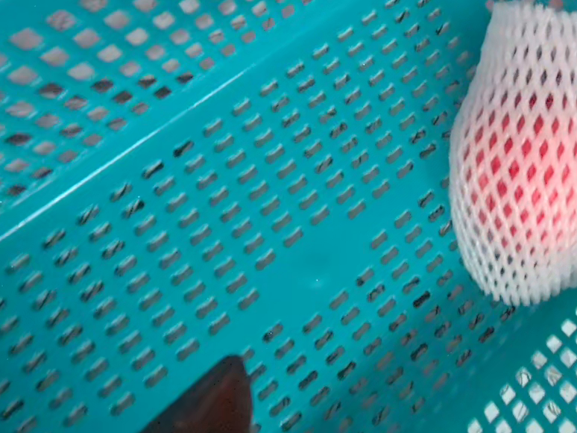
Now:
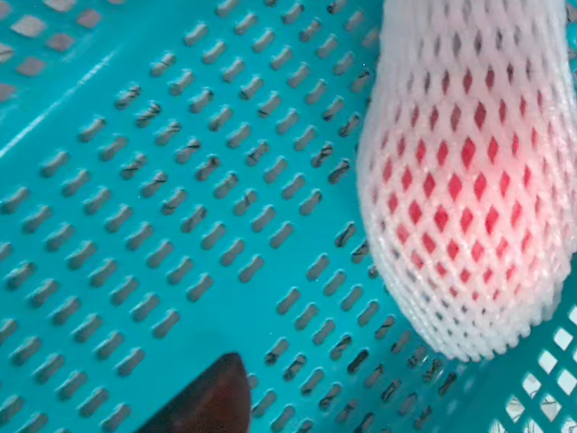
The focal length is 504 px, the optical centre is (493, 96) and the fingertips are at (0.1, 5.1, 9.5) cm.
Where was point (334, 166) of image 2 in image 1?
[425, 146]
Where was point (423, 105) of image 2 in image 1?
[511, 91]
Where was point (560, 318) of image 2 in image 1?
out of view
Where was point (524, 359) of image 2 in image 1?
[550, 326]
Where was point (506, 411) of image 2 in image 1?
[532, 361]
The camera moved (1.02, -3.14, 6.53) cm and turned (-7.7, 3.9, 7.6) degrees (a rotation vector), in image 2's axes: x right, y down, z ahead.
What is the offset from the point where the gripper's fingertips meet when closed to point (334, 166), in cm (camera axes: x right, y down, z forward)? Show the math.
Same point in image 1: (425, 146)
Lens distortion: small
With the camera's turn undone = (425, 146) rotated by (7.7, -3.9, -7.6) degrees = (393, 89)
Shift in y = 89 - 166 = -77 px
Pixels from centre = 89 - 96 = -7 px
Depth = (focal length · move down - pixels from centre · move ahead) / shift = (504 · (-3.14) - (-7) · 6.53) / (-77) = (-1582.56 - (-45.71)) / (-77) = -1536.85 / (-77) = 20.0 cm
Right of the camera ≈ -6.3 cm
Down from the camera ≈ 2.6 cm
Offset = (right, down, depth) - fingertips = (-6.3, 2.6, 20.0) - (0.1, 5.1, 9.5) = (-6.4, -2.5, 10.5) cm
Between the fingers? no
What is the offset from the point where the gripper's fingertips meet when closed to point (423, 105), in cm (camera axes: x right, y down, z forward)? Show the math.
Same point in image 1: (511, 91)
Lens distortion: small
With the camera's turn undone = (511, 91) rotated by (7.7, -3.9, -7.6) degrees = (471, 23)
Shift in y = 23 - 105 = -82 px
Pixels from centre = 23 - 96 = -73 px
Depth = (focal length · move down - pixels from centre · move ahead) / shift = (504 · (-3.14) - (-73) · 6.53) / (-82) = (-1582.56 - (-476.69)) / (-82) = -1105.87 / (-82) = 13.5 cm
Right of the camera = (x - centre x) · depth / focal length = (423 - 493) · 13.5 / 504 = -1.9 cm
Down from the camera = (y - centre y) · depth / focal length = (105 - 96) · 13.5 / 504 = 0.2 cm
Offset = (right, down, depth) - fingertips = (-1.9, 0.2, 13.5) - (0.1, 5.1, 9.5) = (-2.0, -4.9, 4.0) cm
Between the fingers? no
